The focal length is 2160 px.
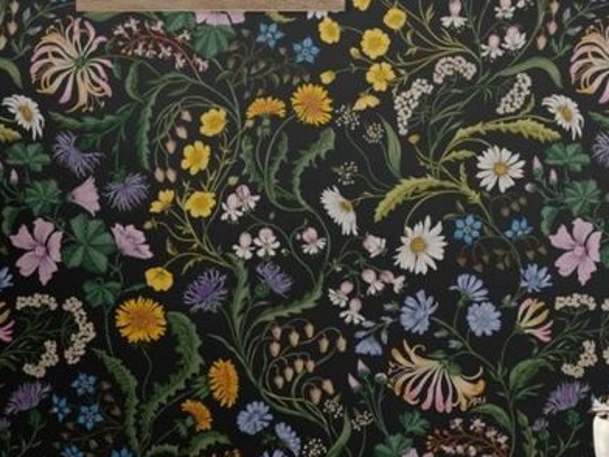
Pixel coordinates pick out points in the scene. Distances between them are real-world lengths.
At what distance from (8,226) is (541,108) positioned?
1159 mm

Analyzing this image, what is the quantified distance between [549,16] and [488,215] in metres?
0.44

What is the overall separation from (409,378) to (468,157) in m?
0.49

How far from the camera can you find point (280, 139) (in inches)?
183

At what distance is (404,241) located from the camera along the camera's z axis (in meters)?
4.67

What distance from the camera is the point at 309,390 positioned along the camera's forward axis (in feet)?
15.3

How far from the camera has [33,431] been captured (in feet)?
15.2

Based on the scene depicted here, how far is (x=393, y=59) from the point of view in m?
4.67

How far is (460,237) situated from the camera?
15.4 feet

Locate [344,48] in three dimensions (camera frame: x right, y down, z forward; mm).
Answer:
(82, -380, 4658)

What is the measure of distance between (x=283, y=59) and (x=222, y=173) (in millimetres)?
272

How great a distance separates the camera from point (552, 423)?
4723 mm

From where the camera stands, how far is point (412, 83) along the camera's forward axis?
468 centimetres

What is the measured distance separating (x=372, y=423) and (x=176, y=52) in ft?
2.95

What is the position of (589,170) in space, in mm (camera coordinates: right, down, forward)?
(599, -121, 4699)

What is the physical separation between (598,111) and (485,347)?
55cm

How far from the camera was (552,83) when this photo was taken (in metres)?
4.69

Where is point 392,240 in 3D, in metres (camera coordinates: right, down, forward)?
(0.19, 0.03, 4.67)
